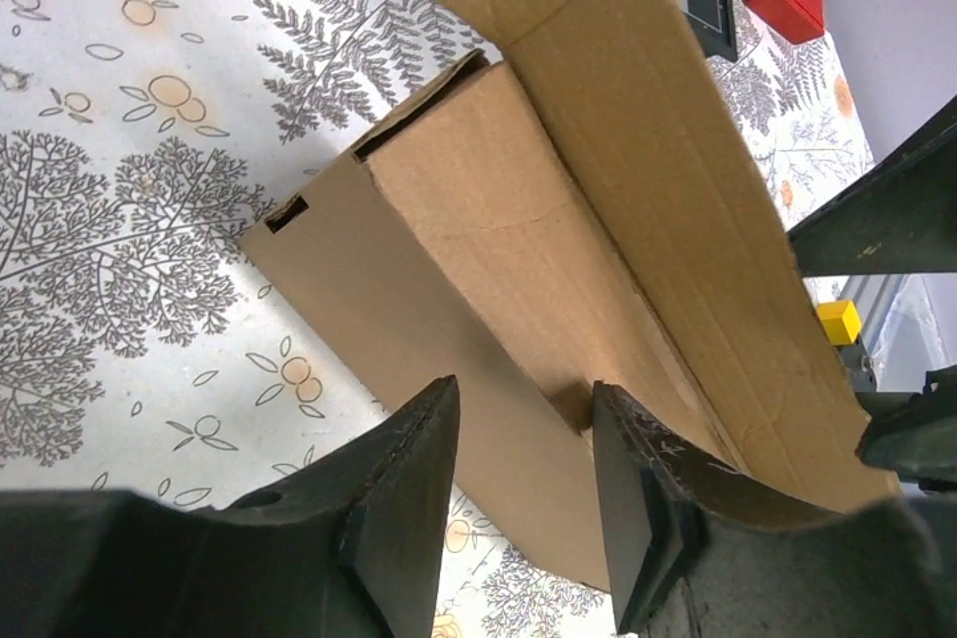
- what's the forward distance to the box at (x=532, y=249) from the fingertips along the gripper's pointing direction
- 2.6 cm
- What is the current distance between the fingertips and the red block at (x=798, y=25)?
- 44.6 cm
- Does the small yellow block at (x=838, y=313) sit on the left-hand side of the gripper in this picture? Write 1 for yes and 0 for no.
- 0
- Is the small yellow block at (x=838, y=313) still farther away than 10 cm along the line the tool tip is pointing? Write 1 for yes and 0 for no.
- 1
